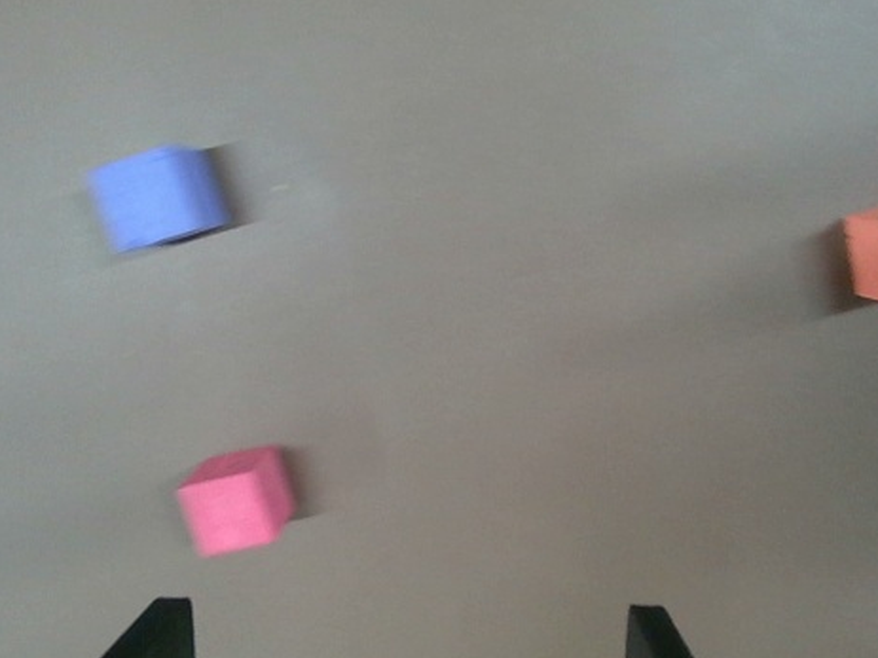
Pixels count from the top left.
In reality, the purple-blue block is 85 millimeters wide.
In reality, the pinkish-red cube seen at <237, 503> is 83 millimeters wide.
From the lens, the pinkish-red cube seen at <237, 503> is about 557 millimeters away.
